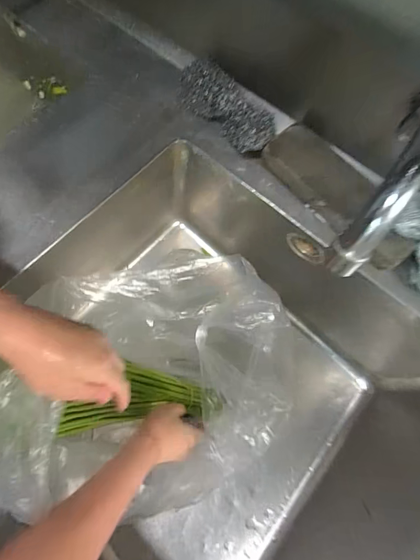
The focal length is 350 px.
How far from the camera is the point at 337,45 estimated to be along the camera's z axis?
1.621ft

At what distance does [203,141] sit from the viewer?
1.600 feet

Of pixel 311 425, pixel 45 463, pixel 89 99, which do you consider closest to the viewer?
pixel 45 463

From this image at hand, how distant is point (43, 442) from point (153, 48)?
1.837 feet

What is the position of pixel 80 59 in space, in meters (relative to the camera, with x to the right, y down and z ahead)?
(-0.222, -0.379, 0.506)

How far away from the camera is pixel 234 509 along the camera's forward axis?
2.035ft

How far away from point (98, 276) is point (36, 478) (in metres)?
0.233

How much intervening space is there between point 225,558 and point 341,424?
26.9 cm

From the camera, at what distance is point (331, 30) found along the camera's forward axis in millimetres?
469

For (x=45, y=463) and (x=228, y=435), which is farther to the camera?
(x=228, y=435)

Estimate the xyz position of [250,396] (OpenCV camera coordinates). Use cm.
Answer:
(5.3, 15.7, 56.0)

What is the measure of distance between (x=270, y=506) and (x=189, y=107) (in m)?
0.628

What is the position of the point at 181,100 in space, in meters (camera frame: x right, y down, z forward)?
(-0.047, -0.286, 0.491)

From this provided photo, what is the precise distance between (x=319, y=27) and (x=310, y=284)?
0.399m

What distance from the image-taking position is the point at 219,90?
45.9 cm

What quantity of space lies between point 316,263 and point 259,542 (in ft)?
1.395

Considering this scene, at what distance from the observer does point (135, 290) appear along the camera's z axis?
0.510 meters

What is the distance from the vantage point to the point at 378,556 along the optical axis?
0.588 m

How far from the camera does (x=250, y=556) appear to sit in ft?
1.995

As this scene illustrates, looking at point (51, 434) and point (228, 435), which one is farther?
point (228, 435)

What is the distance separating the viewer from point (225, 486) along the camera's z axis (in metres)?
0.624

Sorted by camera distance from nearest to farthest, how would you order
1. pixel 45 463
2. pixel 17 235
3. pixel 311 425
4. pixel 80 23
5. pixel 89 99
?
pixel 45 463
pixel 17 235
pixel 89 99
pixel 80 23
pixel 311 425

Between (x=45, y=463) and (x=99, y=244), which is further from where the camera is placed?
(x=99, y=244)
